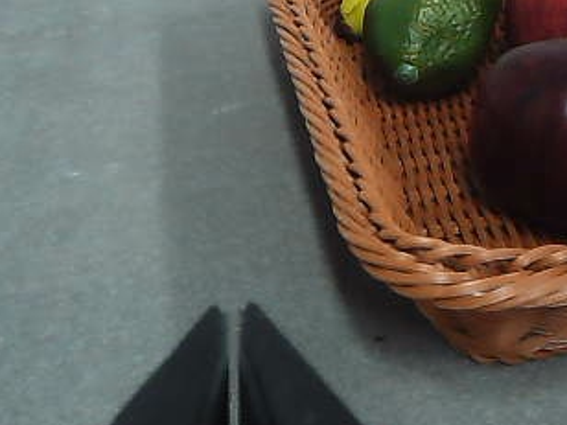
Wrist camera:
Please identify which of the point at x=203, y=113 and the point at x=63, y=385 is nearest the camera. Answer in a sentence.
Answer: That would be the point at x=63, y=385.
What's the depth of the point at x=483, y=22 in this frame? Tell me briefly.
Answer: 35.4 centimeters or so.
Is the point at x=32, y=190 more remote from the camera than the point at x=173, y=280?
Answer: yes
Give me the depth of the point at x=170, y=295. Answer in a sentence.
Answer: The depth is 30.3 centimeters.
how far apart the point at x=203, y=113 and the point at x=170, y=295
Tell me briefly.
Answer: approx 12.5 centimeters
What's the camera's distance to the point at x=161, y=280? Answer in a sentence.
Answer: It's about 31.0 centimeters away.
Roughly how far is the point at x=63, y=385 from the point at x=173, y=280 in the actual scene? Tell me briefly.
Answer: Around 5.6 centimeters.
